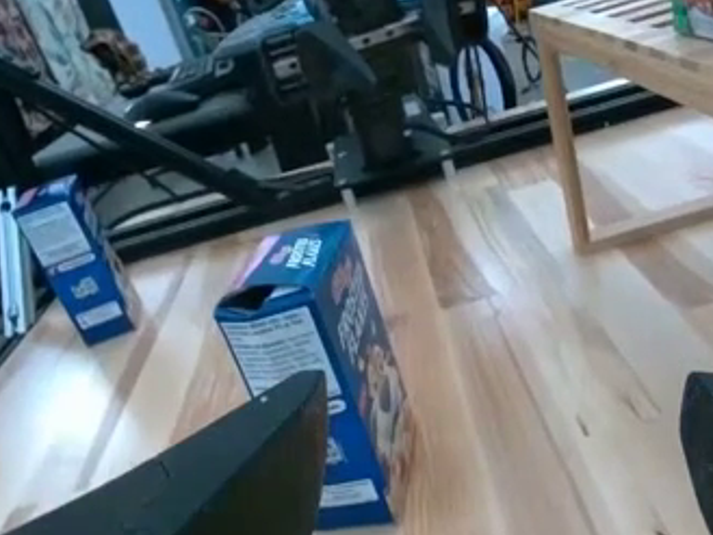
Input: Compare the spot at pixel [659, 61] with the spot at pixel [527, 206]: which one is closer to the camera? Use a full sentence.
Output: In the comparison between the spot at pixel [659, 61] and the spot at pixel [527, 206], the closer to the camera is the spot at pixel [659, 61].
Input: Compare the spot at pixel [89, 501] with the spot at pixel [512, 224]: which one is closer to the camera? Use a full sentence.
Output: In the comparison between the spot at pixel [89, 501] and the spot at pixel [512, 224], the closer to the camera is the spot at pixel [89, 501].
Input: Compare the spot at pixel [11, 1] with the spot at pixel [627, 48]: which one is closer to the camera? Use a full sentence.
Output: In the comparison between the spot at pixel [11, 1] and the spot at pixel [627, 48], the closer to the camera is the spot at pixel [627, 48].
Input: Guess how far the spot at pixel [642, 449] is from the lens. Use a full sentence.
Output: In camera coordinates, the spot at pixel [642, 449] has a depth of 31.0 cm.
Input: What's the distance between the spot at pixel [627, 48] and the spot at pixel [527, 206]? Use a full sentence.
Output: The distance from the spot at pixel [627, 48] to the spot at pixel [527, 206] is 32.3 cm.
